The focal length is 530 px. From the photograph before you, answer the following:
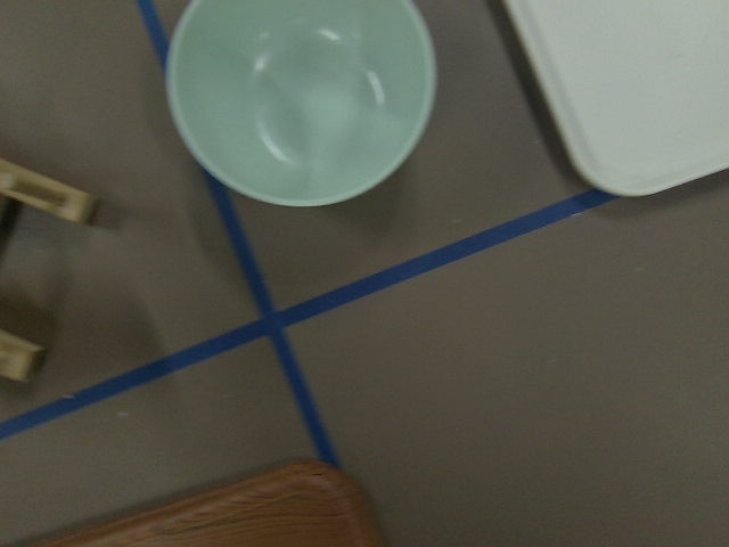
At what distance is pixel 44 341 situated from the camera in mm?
338

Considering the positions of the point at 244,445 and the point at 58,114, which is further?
the point at 58,114

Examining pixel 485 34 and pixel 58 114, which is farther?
pixel 58 114

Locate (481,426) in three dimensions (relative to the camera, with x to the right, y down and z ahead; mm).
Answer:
(68, 88, 308)

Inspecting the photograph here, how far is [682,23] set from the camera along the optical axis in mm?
306

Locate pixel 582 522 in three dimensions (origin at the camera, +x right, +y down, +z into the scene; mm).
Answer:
(125, 141, 302)

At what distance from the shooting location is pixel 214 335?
32.7 centimetres

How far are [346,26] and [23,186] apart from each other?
214 mm

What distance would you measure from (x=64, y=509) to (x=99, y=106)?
0.259 meters

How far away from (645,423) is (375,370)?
158 mm

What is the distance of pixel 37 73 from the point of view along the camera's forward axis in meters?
0.349

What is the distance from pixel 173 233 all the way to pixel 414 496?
0.215 metres

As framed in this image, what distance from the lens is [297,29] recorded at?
0.315 metres

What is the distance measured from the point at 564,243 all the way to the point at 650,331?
7.0 cm

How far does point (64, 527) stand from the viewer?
335 mm

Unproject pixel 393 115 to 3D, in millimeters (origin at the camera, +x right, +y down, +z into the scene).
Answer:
(16, -91, 301)

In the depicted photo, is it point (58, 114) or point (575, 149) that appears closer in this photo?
point (575, 149)

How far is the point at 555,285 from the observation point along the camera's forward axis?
0.308 m

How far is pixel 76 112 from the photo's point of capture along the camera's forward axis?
34.3cm

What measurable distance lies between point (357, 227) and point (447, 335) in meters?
0.084

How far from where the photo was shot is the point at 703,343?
0.301 meters
